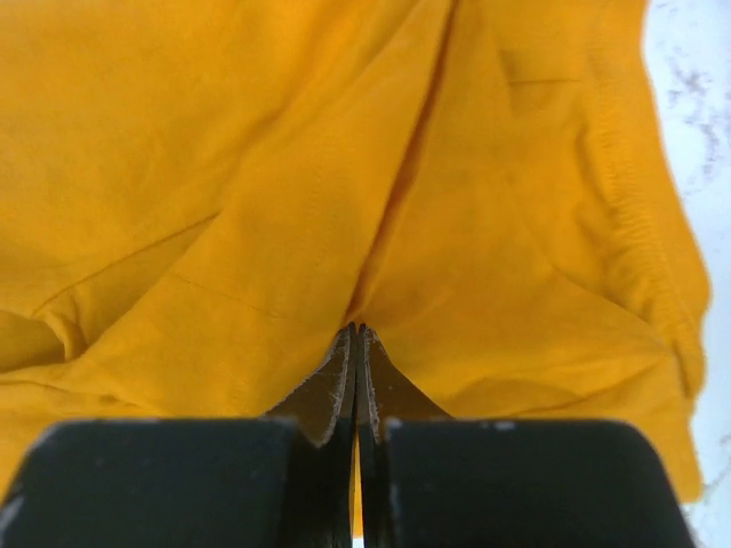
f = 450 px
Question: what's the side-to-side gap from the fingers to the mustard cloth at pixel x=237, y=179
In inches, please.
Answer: left by 1.6

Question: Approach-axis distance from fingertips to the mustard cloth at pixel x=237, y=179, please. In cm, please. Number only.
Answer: 4.6

